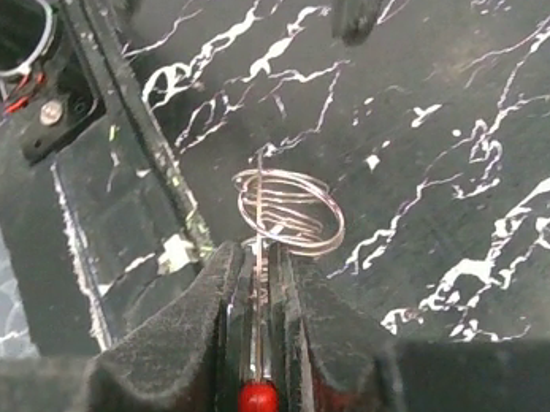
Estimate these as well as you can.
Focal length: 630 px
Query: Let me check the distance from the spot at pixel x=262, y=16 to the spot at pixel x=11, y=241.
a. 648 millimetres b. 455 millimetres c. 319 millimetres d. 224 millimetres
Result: d
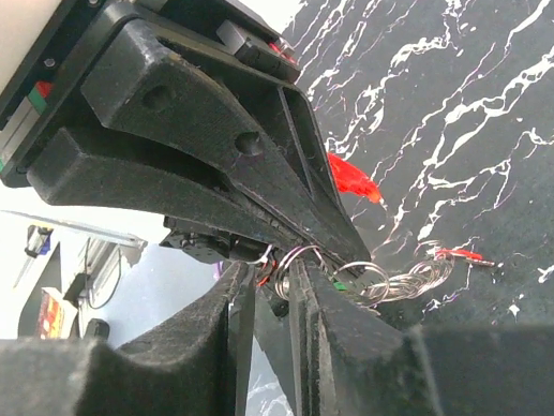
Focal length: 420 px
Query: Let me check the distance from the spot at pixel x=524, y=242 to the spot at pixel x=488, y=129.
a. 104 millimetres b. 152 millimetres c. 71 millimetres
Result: a
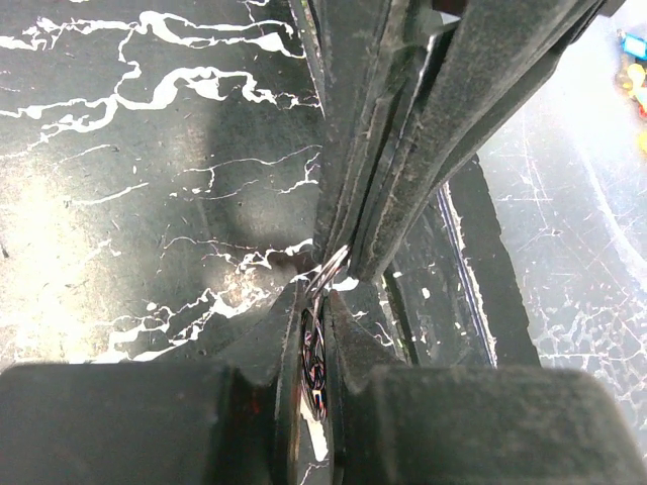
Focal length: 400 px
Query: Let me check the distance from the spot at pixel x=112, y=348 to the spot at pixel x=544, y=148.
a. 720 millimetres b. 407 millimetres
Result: b
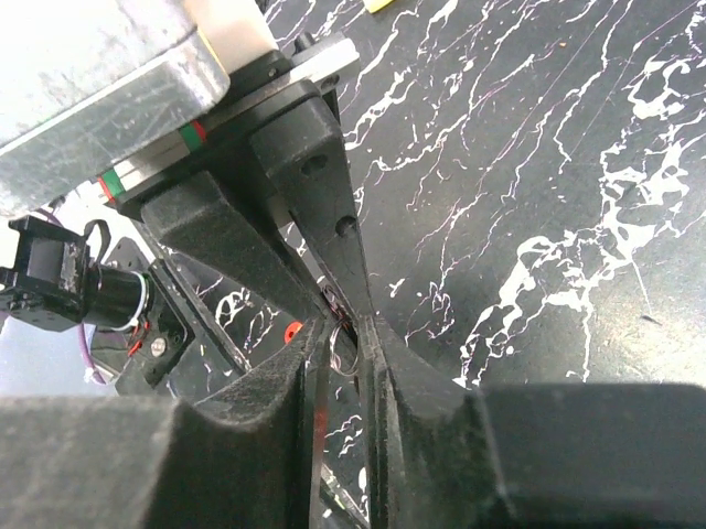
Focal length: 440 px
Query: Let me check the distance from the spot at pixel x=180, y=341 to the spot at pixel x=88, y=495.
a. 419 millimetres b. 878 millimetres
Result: a
